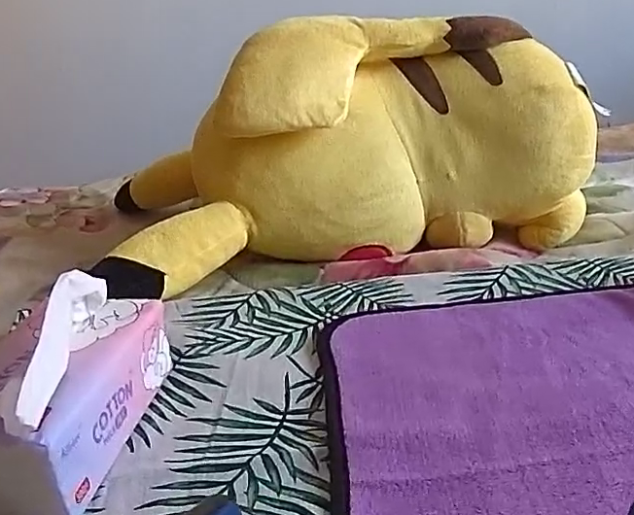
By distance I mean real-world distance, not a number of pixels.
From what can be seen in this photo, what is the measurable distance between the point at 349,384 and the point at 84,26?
137.1cm

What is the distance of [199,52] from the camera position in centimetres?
154.5

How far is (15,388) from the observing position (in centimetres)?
30.8

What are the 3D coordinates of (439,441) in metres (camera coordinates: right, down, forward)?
(0.059, 0.090, 0.344)

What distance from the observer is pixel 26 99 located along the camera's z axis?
1572 millimetres

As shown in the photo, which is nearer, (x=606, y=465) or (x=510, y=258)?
(x=606, y=465)

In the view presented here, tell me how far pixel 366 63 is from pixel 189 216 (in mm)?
210

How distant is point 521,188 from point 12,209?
576 mm

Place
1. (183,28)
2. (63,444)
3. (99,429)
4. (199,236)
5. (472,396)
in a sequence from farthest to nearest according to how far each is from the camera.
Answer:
(183,28)
(199,236)
(472,396)
(99,429)
(63,444)

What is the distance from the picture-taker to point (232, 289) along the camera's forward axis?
57.4cm

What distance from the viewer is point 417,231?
0.627 m

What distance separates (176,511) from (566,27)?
1487 mm

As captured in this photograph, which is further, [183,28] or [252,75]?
[183,28]

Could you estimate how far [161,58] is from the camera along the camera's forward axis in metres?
1.548

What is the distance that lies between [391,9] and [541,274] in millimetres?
1127

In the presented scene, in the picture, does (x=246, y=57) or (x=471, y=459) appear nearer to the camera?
(x=471, y=459)

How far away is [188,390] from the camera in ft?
1.383

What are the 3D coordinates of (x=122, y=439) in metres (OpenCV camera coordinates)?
(-0.105, 0.093, 0.364)

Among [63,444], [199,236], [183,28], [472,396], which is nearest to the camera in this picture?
[63,444]

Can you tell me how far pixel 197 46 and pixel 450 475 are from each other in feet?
4.540

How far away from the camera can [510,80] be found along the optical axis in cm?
61.3

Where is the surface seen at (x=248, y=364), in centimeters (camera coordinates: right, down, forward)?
(-4.2, 6.5, 43.8)

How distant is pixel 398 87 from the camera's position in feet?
2.056
